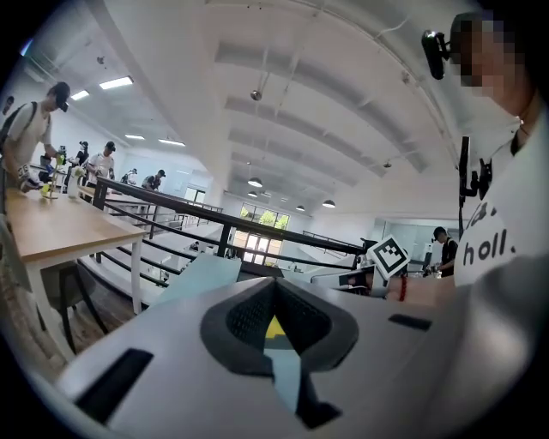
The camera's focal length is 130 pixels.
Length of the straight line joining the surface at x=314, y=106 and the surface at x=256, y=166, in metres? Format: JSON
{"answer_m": 3.23}
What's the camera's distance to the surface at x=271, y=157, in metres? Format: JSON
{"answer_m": 4.41}
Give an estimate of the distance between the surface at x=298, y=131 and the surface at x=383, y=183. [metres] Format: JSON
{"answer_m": 3.68}
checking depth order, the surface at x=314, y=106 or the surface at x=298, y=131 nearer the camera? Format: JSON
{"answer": "surface at x=314, y=106"}
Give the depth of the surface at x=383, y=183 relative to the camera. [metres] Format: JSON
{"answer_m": 3.87}
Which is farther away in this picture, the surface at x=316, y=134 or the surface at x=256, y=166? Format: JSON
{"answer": "surface at x=256, y=166"}
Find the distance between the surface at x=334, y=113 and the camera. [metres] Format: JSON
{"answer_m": 2.25}
